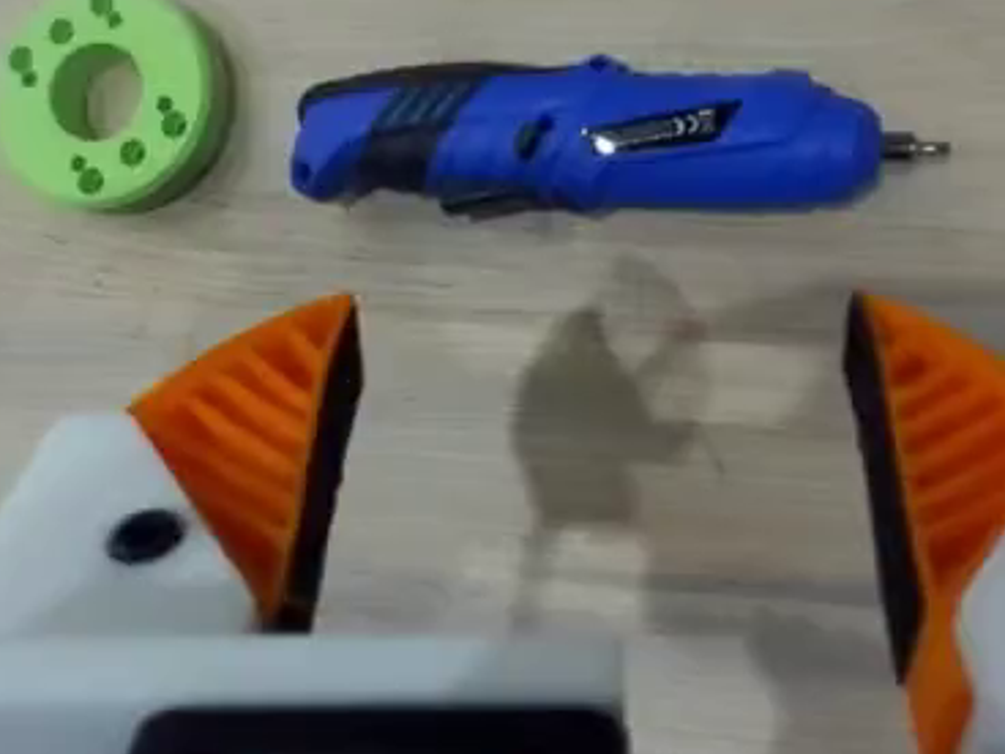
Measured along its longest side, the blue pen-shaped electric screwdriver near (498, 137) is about 198 millimetres.
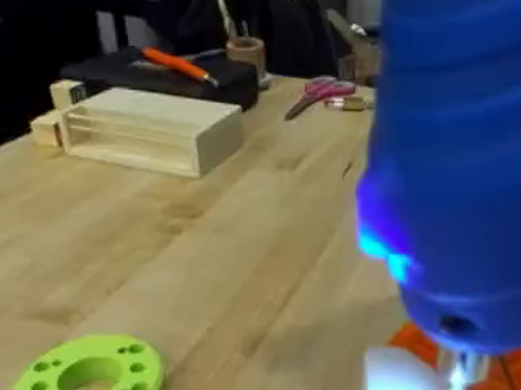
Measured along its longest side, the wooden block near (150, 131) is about 210 millimetres.
